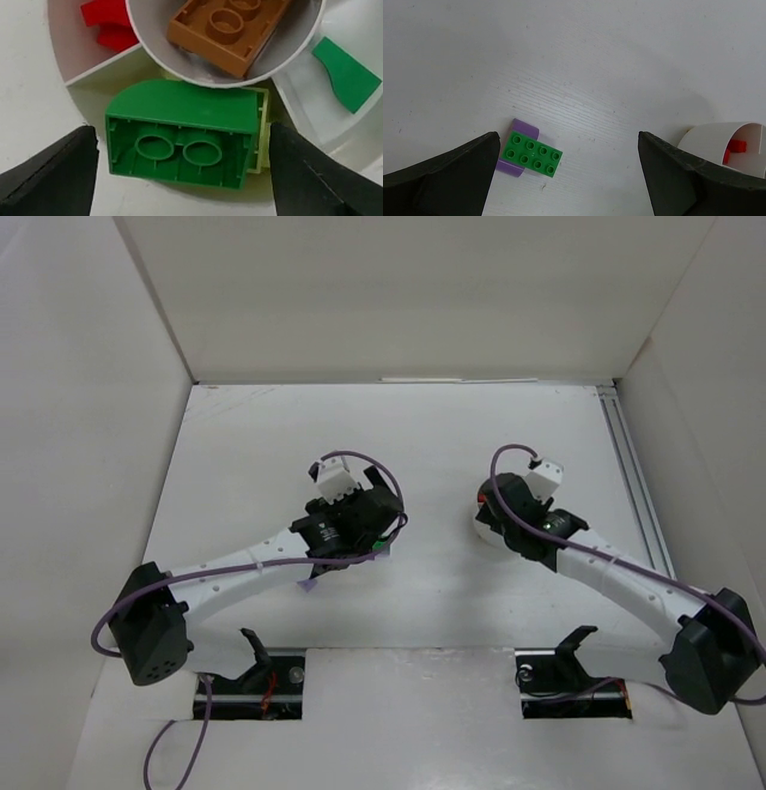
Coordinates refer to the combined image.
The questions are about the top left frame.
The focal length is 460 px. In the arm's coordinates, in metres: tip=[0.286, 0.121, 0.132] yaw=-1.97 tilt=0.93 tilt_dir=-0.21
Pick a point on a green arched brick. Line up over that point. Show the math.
Green arched brick: pixel (179, 155)
Spot straight below the gripper: (183, 134)
Offset right in the image ≈ -0.002 m
Offset up in the image ≈ -0.007 m
Image right, in the arm's axes = (cos(yaw), sin(yaw)) = (cos(-1.97), sin(-1.97)) = (-0.389, -0.921)
Image up, in the arm's axes = (-sin(yaw), cos(yaw)) = (0.921, -0.389)
Move = offset right × image right + offset up × image up = -0.002 × (-0.389, -0.921) + (-0.007) × (0.921, -0.389) = (-0.006, 0.005) m
New position = tip + move = (0.286, 0.121) + (-0.006, 0.005) = (0.280, 0.126) m
Length of the move = √((-0.006)² + 0.005²) = 0.008 m
Lined up to begin with (within 0.02 m)? 0.008 < 0.02, so yes
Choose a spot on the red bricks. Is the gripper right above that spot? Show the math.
Red bricks: pixel (114, 8)
Spot straight below the gripper: (183, 134)
Offset right in the image ≈ -0.037 m
Offset up in the image ≈ 0.049 m
Image right, in the arm's axes = (cos(yaw), sin(yaw)) = (cos(-1.97), sin(-1.97)) = (-0.389, -0.921)
Image up, in the arm's axes = (-sin(yaw), cos(yaw)) = (0.921, -0.389)
Move = offset right × image right + offset up × image up = -0.037 × (-0.389, -0.921) + 0.049 × (0.921, -0.389) = (0.060, 0.015) m
New position = tip + move = (0.286, 0.121) + (0.060, 0.015) = (0.346, 0.136) m
Length of the move = √(0.060² + 0.015²) = 0.062 m
Lined up (within 0.02 m)? 0.062 ≥ 0.02, so no
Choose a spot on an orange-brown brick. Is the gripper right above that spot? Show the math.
Orange-brown brick: pixel (237, 8)
Spot straight below the gripper: (183, 134)
Offset right in the image ≈ 0.015 m
Offset up in the image ≈ 0.044 m
Image right, in the arm's axes = (cos(yaw), sin(yaw)) = (cos(-1.97), sin(-1.97)) = (-0.389, -0.921)
Image up, in the arm's axes = (-sin(yaw), cos(yaw)) = (0.921, -0.389)
Move = offset right × image right + offset up × image up = 0.015 × (-0.389, -0.921) + 0.044 × (0.921, -0.389) = (0.035, -0.031) m
New position = tip + move = (0.286, 0.121) + (0.035, -0.031) = (0.321, 0.090) m
Length of the move = √(0.035² + (-0.031)²) = 0.047 m
Lined up (within 0.02 m)? 0.047 ≥ 0.02, so no
